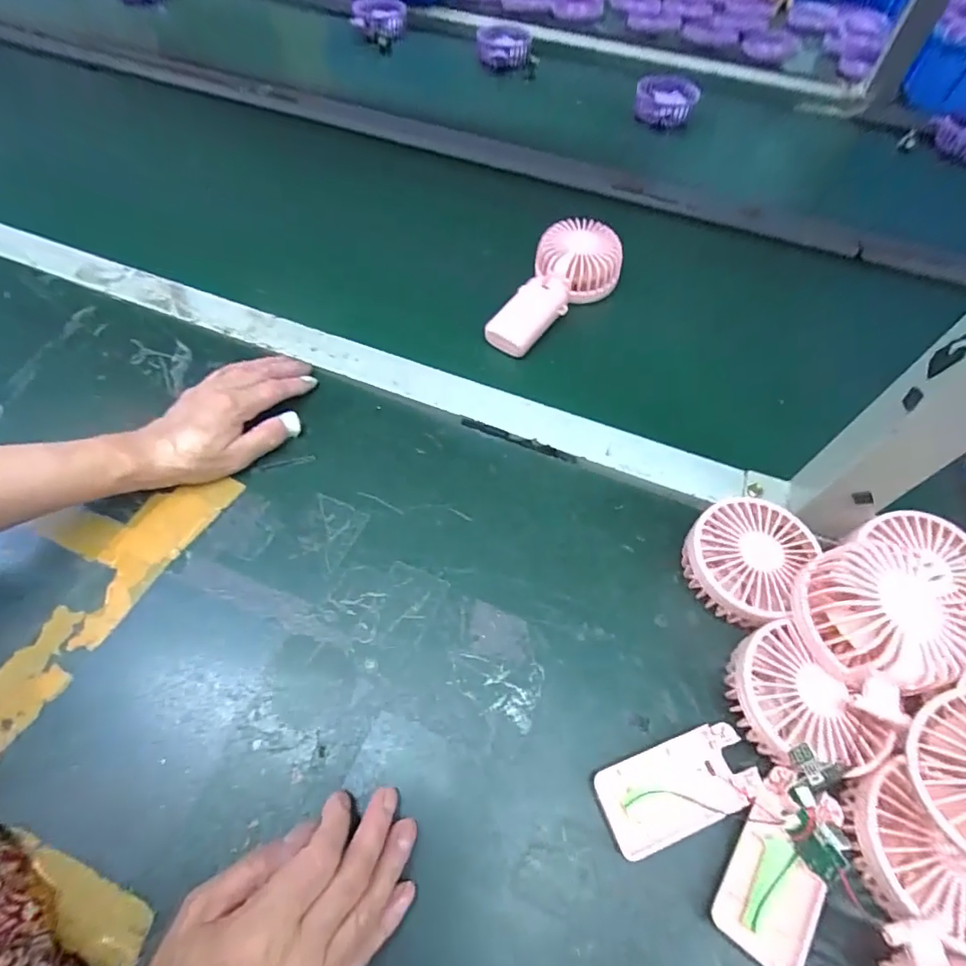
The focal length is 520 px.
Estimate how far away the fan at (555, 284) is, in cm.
50.9
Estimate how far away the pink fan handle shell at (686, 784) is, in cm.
30.5
